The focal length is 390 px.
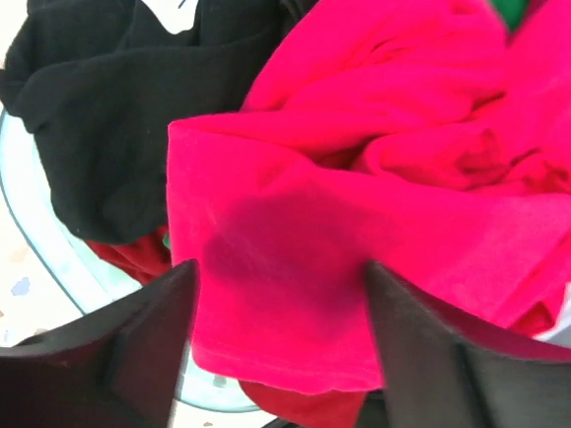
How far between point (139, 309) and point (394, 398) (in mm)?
74

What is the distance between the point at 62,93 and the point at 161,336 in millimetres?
106

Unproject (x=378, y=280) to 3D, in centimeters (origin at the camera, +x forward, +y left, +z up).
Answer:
(12.6, -3.0, -2.2)

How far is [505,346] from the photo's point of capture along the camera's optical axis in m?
0.067

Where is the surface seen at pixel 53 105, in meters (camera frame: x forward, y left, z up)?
(0.150, 0.090, 0.042)

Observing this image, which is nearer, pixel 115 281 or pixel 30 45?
pixel 30 45

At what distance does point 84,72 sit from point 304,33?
8.5 cm

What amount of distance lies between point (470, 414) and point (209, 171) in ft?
0.345

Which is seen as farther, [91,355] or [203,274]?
[203,274]

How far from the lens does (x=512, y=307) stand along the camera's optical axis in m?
0.205

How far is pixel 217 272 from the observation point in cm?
15.5

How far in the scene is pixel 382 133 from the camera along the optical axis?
0.489 feet

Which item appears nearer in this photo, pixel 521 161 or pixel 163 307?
pixel 163 307

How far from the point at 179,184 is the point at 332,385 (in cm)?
11.4

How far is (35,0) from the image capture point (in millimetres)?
195

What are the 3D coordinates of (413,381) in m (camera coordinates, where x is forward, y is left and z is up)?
(0.092, -0.031, -0.040)

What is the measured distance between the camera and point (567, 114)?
19.6cm

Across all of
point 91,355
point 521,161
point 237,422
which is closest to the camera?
point 91,355

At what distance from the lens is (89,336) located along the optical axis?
0.246ft

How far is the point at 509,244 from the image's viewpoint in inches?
6.77

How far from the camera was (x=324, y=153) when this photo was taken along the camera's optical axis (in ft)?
0.487

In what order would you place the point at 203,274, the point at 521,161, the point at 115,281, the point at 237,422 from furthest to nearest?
the point at 237,422, the point at 115,281, the point at 521,161, the point at 203,274

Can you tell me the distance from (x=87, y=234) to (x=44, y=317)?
15.9cm
